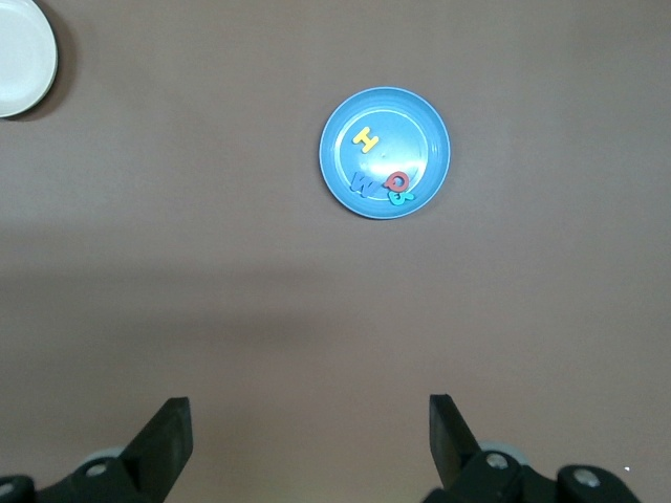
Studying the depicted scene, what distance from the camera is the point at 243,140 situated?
638mm

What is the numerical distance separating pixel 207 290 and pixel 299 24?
44.3 centimetres

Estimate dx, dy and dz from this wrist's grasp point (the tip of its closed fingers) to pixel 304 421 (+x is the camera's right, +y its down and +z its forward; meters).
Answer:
(-0.045, 0.224, 0.516)

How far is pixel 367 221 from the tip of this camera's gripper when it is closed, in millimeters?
498

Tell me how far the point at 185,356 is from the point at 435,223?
46.6 centimetres

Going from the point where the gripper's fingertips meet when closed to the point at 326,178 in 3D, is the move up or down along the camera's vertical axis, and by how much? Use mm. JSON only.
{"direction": "up", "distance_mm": 173}

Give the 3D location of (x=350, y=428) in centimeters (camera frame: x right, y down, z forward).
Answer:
(2.2, 29.4, 67.9)

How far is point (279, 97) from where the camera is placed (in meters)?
0.631

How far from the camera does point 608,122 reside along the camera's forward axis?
62.3 cm

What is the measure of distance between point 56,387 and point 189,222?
0.369 metres

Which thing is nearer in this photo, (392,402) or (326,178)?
(326,178)

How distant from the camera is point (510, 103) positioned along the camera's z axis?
24.55 inches

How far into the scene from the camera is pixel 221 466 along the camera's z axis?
69.1 centimetres

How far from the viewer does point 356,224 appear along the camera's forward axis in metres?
0.647

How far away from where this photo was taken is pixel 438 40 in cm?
61.7

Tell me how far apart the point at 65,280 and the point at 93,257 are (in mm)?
63

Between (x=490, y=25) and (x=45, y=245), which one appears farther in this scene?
(x=45, y=245)

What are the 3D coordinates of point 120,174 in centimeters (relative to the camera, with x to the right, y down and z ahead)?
(-35.0, -12.6, 64.8)

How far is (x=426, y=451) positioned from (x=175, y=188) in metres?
0.600

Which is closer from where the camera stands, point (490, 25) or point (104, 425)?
point (490, 25)

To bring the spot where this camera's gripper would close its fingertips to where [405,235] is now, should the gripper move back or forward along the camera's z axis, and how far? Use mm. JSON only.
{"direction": "forward", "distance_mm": 483}

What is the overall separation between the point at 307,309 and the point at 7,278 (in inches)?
19.76

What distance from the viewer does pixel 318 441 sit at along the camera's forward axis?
2.239ft

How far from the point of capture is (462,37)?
2.021 ft

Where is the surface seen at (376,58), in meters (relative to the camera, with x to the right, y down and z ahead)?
(0.060, -0.301, 0.622)
